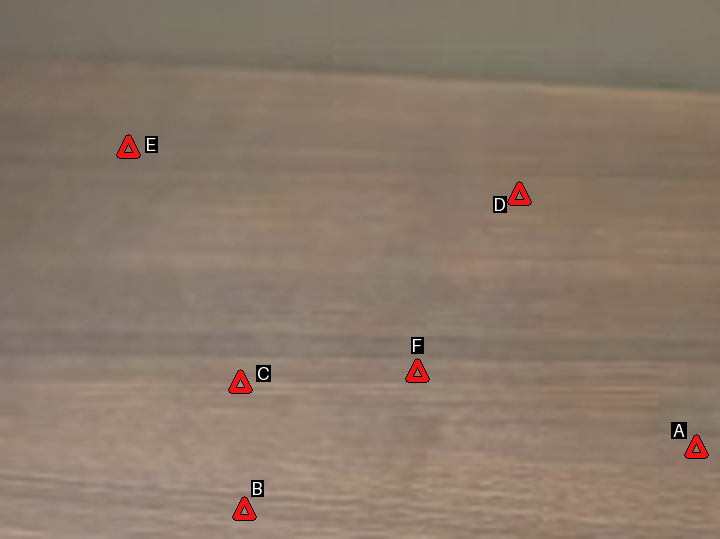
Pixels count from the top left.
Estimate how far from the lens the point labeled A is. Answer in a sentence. Along the camera's viewing axis, the point labeled A is 36 cm out.
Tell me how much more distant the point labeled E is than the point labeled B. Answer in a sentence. The depth gap between the point labeled B and the farther point labeled E is 22 cm.
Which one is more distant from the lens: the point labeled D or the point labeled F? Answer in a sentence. Ranking the point labeled D and the point labeled F by depth, the farther comes out as the point labeled D.
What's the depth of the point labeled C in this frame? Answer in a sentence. Relative to the camera, the point labeled C sits at a depth of 42 cm.
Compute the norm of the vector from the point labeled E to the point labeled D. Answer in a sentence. The point labeled E and the point labeled D are 19 cm apart.
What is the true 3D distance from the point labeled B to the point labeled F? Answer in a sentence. From the point labeled B to the point labeled F it is 8 cm.
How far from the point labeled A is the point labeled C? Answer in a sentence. A straight line from the point labeled C to the point labeled A would be 16 cm long.
